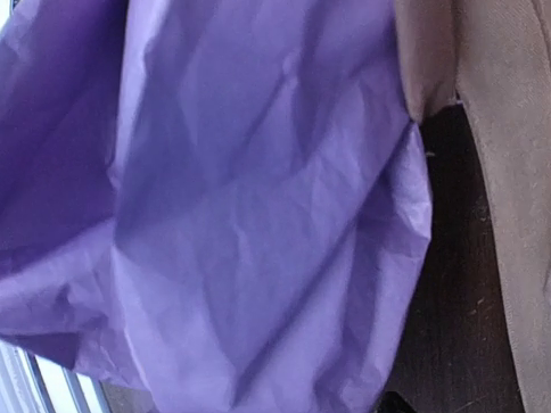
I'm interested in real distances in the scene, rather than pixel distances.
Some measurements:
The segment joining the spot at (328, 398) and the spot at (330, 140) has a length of 5.4 cm.
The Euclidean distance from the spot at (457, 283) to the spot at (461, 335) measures 1.8 cm.
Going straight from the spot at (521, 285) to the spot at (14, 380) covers 24.9 cm.
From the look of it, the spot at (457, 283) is 11.4 cm from the camera.
